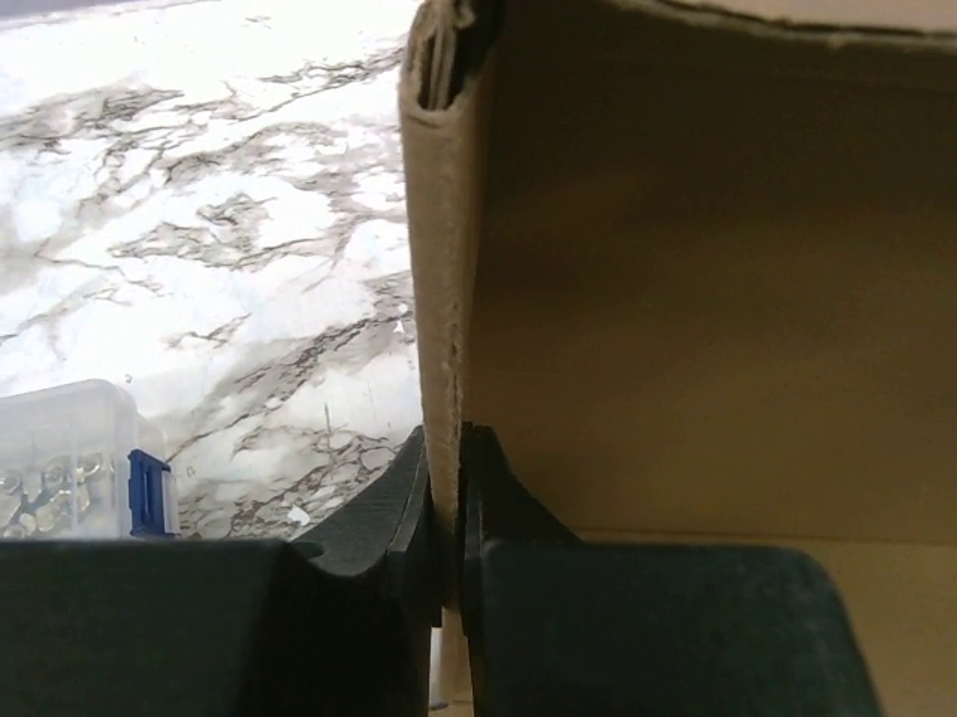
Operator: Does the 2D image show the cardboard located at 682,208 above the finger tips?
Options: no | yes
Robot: yes
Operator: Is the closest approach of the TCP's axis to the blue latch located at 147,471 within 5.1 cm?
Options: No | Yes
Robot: No
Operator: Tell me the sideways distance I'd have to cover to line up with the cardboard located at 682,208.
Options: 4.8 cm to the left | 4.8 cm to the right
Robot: 4.8 cm to the right
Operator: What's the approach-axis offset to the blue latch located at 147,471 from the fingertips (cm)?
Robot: 1.1 cm
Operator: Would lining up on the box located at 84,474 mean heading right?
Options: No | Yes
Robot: No
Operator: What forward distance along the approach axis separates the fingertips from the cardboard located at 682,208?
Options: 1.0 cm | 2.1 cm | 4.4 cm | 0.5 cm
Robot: 2.1 cm
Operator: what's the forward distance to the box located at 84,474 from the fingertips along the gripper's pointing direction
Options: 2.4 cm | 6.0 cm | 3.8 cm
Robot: 2.4 cm
